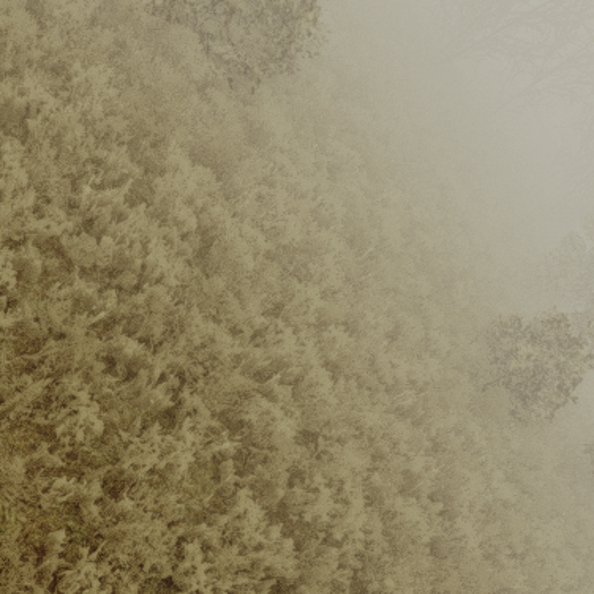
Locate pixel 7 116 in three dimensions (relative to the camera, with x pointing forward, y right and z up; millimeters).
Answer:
(5264, -3007, 1843)

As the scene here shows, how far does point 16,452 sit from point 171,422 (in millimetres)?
1504

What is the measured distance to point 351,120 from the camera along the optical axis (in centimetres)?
1229

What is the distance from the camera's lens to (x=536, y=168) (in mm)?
33793

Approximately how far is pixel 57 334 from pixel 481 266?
1151cm

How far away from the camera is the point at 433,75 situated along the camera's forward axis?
22.8m

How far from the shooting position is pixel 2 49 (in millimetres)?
5542

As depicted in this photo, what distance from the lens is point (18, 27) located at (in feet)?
17.9

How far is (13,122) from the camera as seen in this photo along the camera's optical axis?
5.35 meters

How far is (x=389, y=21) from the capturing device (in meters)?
21.9

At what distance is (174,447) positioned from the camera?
14.2ft

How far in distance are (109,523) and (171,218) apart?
11.6ft

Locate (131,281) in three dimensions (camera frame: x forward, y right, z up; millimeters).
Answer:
(5264, -1748, 138)

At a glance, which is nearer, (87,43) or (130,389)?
(130,389)

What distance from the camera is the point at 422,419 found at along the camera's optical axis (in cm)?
803

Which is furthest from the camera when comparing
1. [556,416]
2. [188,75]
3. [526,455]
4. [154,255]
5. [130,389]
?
[556,416]

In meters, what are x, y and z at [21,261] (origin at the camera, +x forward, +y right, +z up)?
(4.45, -2.48, 0.30)

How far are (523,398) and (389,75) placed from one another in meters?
12.6

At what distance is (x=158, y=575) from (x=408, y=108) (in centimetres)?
1634

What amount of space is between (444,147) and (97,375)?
16.1 meters

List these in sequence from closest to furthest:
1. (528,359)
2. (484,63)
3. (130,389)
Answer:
(130,389), (528,359), (484,63)

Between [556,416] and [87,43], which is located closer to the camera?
[87,43]
